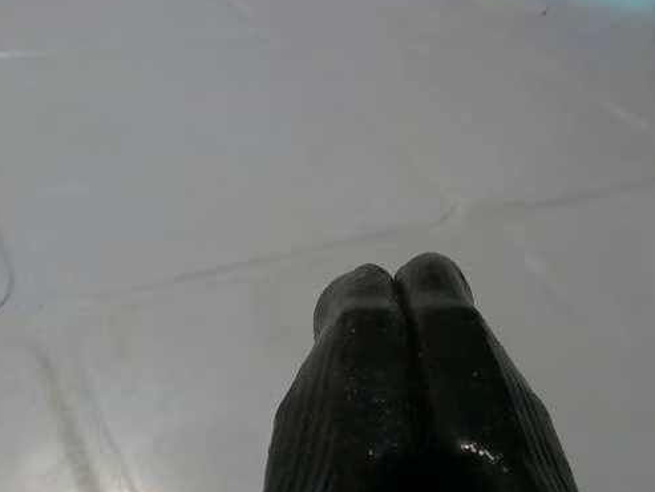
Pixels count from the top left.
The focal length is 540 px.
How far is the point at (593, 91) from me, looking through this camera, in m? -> 0.224 m or so.
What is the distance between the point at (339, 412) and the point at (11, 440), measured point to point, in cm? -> Estimated: 6.5 cm.
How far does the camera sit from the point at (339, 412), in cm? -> Maybe 6.0 cm.
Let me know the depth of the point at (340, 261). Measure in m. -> 0.131 m or so.
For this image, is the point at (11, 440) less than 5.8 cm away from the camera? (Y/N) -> N.
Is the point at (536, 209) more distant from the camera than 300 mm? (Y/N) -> N.
